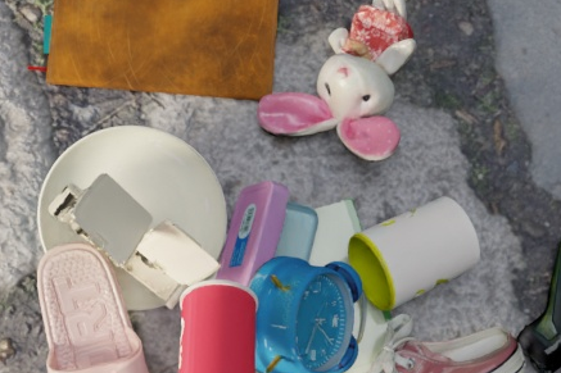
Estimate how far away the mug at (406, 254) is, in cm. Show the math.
Endpoints: (360, 278), (472, 223)
Actual size ≈ 12.4 cm
Apparent size = sqrt((472 - 360)^2 + (278 - 223)^2) = 125 px
Focal length ≈ 1180 px
Depth = focal length * actual size / apparent size = 1180 * 12.4 / 125 = 117.1 cm
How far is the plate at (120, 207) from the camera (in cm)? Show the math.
Endpoints: (36, 217), (226, 217)
Actual size ≈ 18.7 cm
Apparent size = 226 - 36 = 190 px
Depth = focal length * actual size / apparent size = 1180 * 18.7 / 190 = 116.1 cm
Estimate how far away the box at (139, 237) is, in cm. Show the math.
Endpoints: (66, 185), (194, 284)
Actual size ≈ 14.5 cm
Apparent size = sqrt((194 - 66)^2 + (284 - 185)^2) = 162 px
Depth = focal length * actual size / apparent size = 1180 * 14.5 / 162 = 105.6 cm
